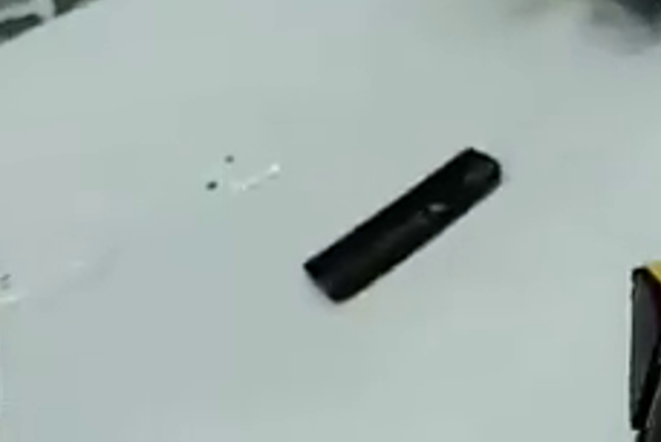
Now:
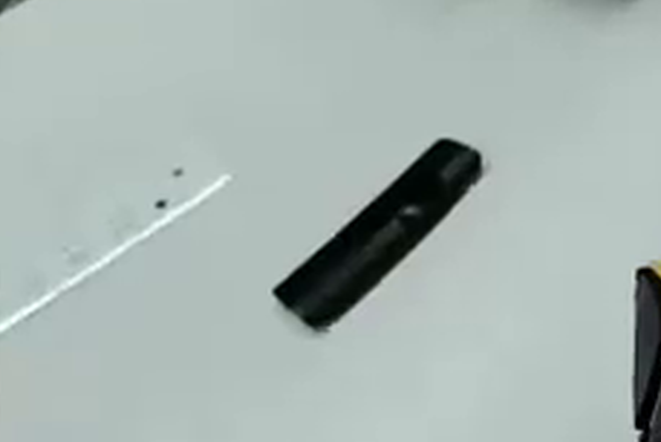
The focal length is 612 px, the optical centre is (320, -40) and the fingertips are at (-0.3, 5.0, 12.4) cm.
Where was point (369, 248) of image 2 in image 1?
[394, 236]
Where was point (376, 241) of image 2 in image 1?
[401, 230]
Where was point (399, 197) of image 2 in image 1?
[426, 195]
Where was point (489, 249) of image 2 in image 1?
[503, 248]
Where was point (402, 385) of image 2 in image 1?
[408, 359]
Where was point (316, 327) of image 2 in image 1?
[338, 303]
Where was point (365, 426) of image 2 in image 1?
[369, 393]
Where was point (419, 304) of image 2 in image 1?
[432, 289]
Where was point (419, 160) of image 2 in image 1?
[447, 165]
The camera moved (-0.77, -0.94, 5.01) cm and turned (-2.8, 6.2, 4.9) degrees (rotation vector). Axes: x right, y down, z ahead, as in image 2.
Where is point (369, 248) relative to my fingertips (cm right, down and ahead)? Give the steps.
Same point in image 1: (394, 236)
Lens distortion: large, but it mostly cancels out here
Corrected for the turn = (394, 236) rotated by (2.8, -6.2, -4.9) degrees = (348, 194)
Parallax in y = 194 - 248 = -54 px
Pixels from centre = 194 - (-40) = 234 px
Depth = (focal length * move down - pixels from centre * move ahead) / parallax = (612 * (-0.94) - 234 * 5.01) / (-54) = (-575.28 - 1172.34) / (-54) = -1747.62 / (-54) = 32.4 cm
Right of the camera: about 2.9 cm
Down from the camera: about 16.6 cm
From the fingertips = (right, down, depth) - fingertips = (2.9, 16.6, 32.4) - (-0.3, 5.0, 12.4) = (3.2, 11.6, 20.0) cm
Is that point where the fingertips would close? no
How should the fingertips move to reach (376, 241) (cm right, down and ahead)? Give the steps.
Same point in image 1: (401, 230)
Lens distortion: large, but it mostly cancels out here
Corrected for the turn = (401, 230) rotated by (2.8, -6.2, -4.9) degrees = (354, 188)
Parallax in y = 188 - 241 = -53 px
Pixels from centre = 188 - (-40) = 228 px
Depth = (focal length * move down - pixels from centre * move ahead) / parallax = (612 * (-0.94) - 228 * 5.01) / (-53) = (-575.28 - 1142.28) / (-53) = -1717.56 / (-53) = 32.4 cm
Right of the camera: about 3.3 cm
Down from the camera: about 16.1 cm
From the fingertips = (right, down, depth) - fingertips = (3.3, 16.1, 32.4) - (-0.3, 5.0, 12.4) = (3.6, 11.1, 20.0) cm
Is that point where the fingertips would close? no
